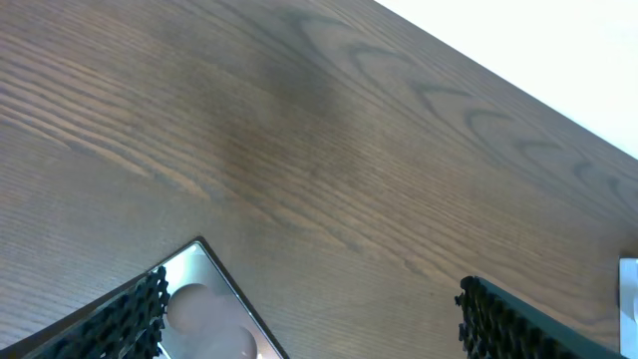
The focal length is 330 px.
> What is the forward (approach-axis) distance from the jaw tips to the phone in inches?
5.6 inches
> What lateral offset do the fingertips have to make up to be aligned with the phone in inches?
3.9 inches left
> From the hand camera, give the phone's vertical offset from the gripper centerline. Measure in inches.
7.4 inches down
